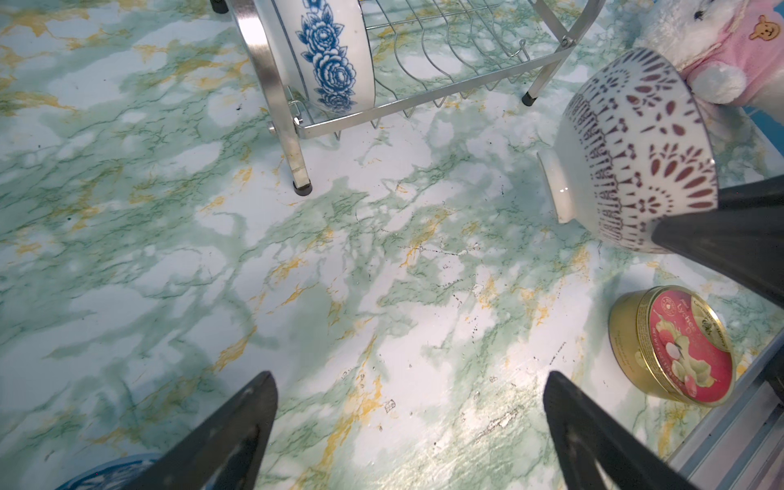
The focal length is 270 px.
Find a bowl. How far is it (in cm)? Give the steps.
Location: (630, 165)
Edge pixels: (573, 97), (679, 214)
Size in pixels = √((679 − 573)² + (214 − 97)²) = 158 px
Actual size ≈ 8.0 cm
Depth = focal length × actual size / size in pixels = 270 × 8.0 / 158 = 13.7 cm
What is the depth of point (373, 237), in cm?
26.2
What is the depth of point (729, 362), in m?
0.26
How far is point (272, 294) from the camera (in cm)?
22.6
